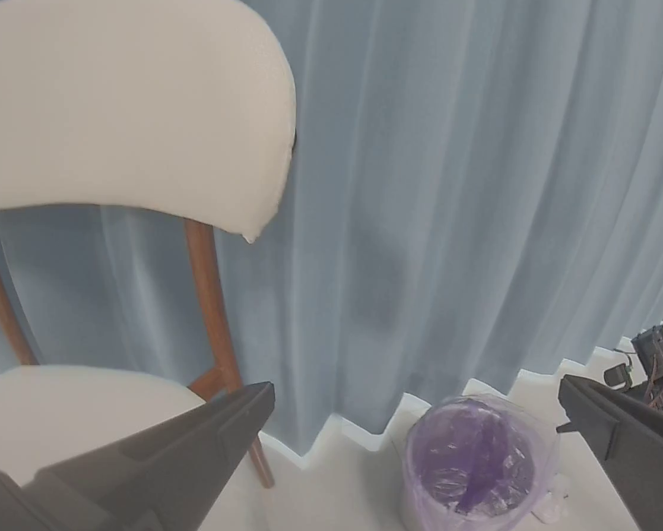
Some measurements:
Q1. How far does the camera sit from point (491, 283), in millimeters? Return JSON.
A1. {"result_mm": 535}

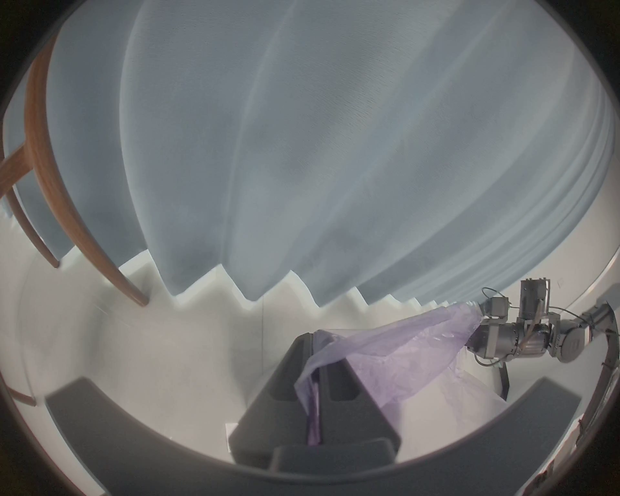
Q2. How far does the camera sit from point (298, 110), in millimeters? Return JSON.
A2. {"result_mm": 133}

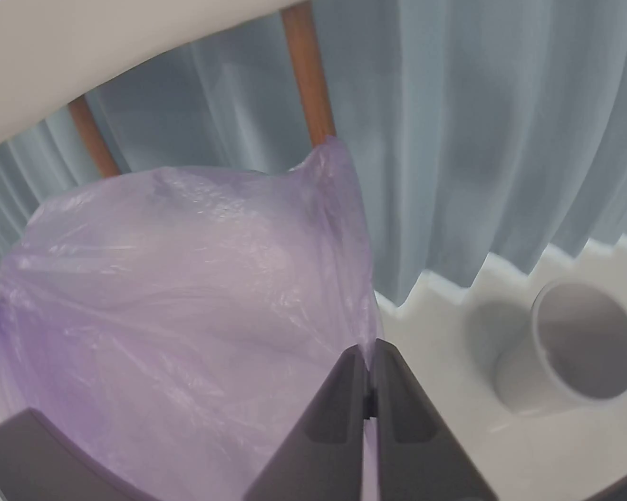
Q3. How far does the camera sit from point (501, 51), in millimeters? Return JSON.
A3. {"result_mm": 196}

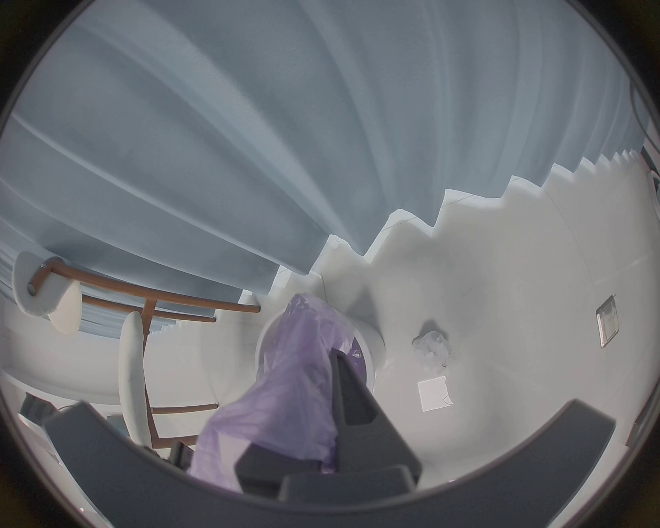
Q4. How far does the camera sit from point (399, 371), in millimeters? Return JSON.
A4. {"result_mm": 392}

